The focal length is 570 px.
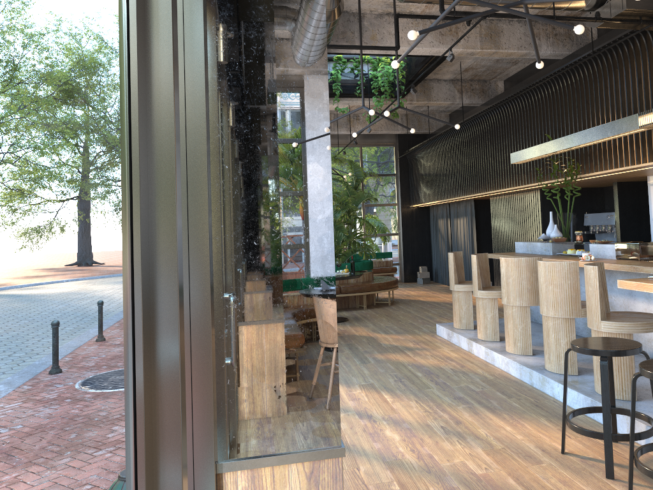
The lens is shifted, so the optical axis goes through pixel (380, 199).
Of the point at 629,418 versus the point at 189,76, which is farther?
the point at 629,418

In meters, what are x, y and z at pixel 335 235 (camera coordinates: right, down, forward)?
(-0.89, 0.71, 11.12)

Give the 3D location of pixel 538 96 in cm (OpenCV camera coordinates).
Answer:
(236, -154, 846)

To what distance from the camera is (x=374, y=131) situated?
47.9 feet

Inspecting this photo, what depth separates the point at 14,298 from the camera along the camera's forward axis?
446 millimetres

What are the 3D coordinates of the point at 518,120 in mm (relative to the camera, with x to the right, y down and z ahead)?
(2219, -1282, 9139)

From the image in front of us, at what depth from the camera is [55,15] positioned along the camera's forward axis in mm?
559

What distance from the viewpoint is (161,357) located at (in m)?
0.95

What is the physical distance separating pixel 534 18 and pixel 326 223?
2.35 metres

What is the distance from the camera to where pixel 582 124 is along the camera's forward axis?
24.1 ft

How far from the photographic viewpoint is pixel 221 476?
1.70 meters

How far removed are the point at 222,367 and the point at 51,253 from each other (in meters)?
1.29

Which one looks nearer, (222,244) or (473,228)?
(222,244)

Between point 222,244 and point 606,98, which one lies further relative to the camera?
point 606,98

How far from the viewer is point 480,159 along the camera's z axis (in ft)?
35.1

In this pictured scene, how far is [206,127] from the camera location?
1.69 meters

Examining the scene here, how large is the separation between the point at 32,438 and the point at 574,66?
6983 millimetres

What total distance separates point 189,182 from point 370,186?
45.1ft

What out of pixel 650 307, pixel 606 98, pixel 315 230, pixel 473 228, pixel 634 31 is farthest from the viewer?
pixel 473 228

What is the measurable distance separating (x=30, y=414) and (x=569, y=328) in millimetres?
4866

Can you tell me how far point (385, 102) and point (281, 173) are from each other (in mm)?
9639

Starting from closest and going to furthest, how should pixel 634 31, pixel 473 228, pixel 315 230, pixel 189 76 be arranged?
pixel 189 76 < pixel 315 230 < pixel 634 31 < pixel 473 228

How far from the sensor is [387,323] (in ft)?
28.9
